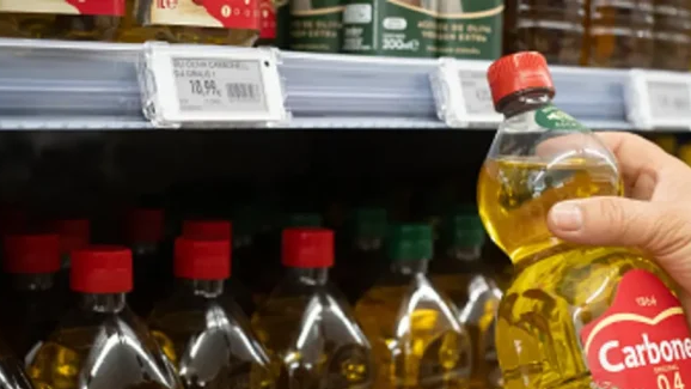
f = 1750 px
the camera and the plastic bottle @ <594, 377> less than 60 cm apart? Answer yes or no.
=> no
